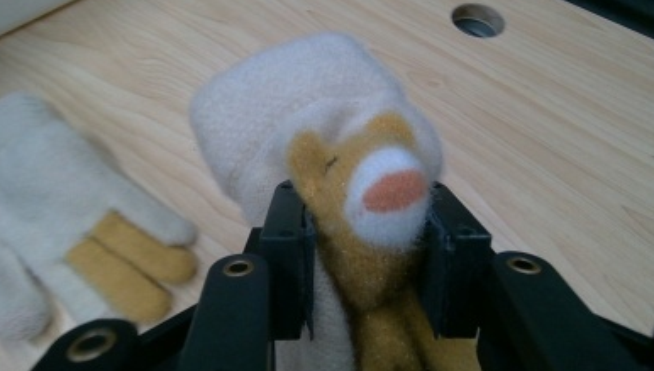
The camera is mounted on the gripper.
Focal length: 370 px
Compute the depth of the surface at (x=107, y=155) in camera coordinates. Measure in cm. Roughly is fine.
26
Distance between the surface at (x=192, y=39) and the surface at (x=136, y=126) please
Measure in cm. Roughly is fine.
10
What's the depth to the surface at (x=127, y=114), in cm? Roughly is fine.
27
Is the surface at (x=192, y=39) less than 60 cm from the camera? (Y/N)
Y
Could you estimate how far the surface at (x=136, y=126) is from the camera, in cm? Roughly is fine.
27
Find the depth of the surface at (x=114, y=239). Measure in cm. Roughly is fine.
21
